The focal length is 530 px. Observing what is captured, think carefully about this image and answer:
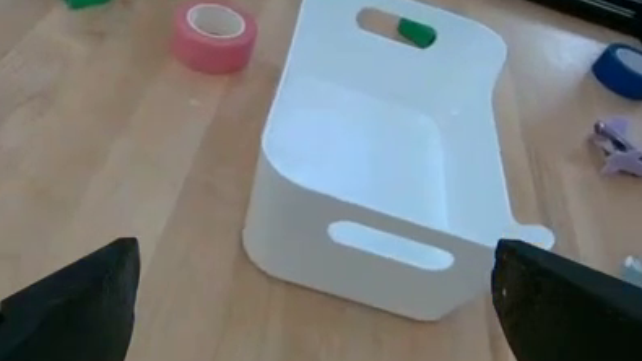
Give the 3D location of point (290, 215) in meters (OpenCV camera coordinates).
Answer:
(-0.014, 0.015, 0.234)

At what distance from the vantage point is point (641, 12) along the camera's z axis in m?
0.64

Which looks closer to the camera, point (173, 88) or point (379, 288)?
point (379, 288)

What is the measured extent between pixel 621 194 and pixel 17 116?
434mm

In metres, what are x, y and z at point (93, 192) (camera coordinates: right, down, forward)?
(-0.125, 0.007, 0.276)

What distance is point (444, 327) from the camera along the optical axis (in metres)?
0.29

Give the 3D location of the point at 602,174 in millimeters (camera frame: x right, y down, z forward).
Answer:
(219, -5, 439)

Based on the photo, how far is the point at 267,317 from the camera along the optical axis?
0.26 m

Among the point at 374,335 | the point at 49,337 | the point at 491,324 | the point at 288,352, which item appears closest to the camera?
the point at 49,337

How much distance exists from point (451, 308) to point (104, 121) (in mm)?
225

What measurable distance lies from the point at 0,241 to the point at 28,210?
21mm

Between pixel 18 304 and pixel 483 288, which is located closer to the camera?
pixel 18 304

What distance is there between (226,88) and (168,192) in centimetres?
10.5

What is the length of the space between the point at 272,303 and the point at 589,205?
0.865 ft

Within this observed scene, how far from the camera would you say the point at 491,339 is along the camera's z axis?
0.984 ft

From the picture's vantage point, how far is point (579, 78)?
1.773 ft

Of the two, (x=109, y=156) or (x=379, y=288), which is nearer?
(x=379, y=288)

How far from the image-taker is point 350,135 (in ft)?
1.22

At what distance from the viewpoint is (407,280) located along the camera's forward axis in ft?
0.85

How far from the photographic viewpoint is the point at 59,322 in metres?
0.07

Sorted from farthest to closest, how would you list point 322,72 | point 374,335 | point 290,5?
1. point 290,5
2. point 322,72
3. point 374,335

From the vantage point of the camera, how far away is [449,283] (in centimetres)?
25.6

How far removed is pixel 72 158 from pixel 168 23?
0.15 meters
